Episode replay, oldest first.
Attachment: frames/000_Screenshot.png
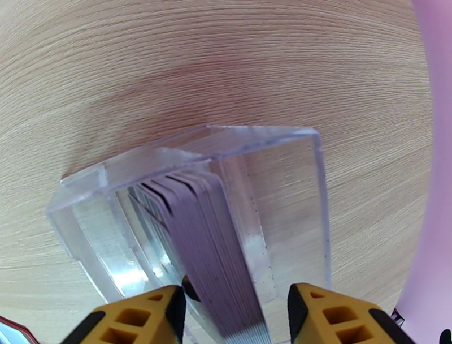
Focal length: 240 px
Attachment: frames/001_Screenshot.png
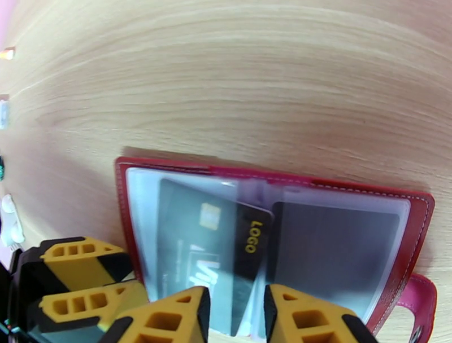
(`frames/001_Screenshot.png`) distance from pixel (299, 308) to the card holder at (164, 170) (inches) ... 3
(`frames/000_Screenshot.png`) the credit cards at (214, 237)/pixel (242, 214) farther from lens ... pixel (242, 214)
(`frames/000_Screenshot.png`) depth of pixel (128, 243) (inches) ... 5
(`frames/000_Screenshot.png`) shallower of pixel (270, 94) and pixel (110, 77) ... pixel (110, 77)
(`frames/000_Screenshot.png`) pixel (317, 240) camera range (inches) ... 6
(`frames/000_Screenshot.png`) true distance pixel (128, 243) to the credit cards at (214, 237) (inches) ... 3
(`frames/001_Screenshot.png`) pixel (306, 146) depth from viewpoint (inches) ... 4
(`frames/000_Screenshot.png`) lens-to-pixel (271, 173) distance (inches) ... 5
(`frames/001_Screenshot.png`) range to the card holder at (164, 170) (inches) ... 4
